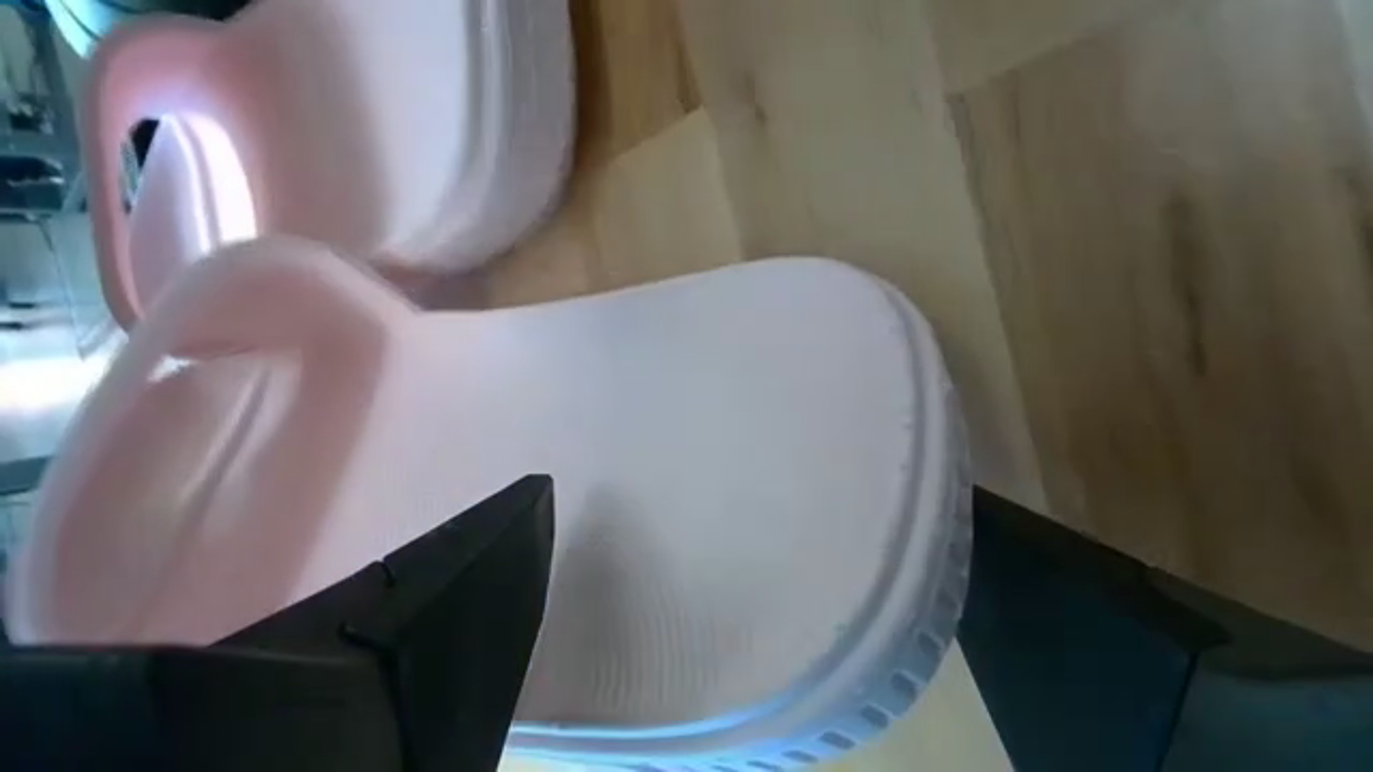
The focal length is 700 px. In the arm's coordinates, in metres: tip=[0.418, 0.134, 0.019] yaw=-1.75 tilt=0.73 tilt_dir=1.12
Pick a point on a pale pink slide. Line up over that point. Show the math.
Pale pink slide: pixel (642, 472)
Where the gripper would land: (755, 513)
Offset right in the image ≈ -0.015 m
Offset up in the image ≈ 0.005 m
Image right, in the arm's axes = (cos(yaw), sin(yaw)) = (cos(-1.75), sin(-1.75)) = (-0.178, -0.984)
Image up, in the arm's axes = (-sin(yaw), cos(yaw)) = (0.984, -0.178)
Move = offset right × image right + offset up × image up = -0.015 × (-0.178, -0.984) + 0.005 × (0.984, -0.178) = (0.008, 0.014) m
Goal = tip + move = (0.418, 0.134) + (0.008, 0.014) = (0.426, 0.148) m
Distance to move = √(0.008² + 0.014²) = 0.016 m
Lined up already (within 0.02 m)? 0.016 < 0.02, so yes
